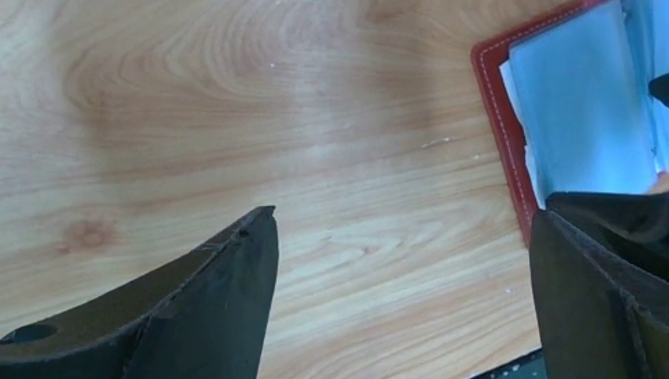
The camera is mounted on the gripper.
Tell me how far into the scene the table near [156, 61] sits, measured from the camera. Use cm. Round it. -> 20 cm
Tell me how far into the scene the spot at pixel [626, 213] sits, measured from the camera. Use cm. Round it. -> 19 cm
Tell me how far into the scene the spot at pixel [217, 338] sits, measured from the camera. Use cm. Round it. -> 11 cm
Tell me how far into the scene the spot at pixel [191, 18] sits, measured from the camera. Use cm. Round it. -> 20 cm
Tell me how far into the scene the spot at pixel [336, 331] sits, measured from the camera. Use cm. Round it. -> 25 cm
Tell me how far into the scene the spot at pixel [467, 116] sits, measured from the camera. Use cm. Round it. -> 24 cm
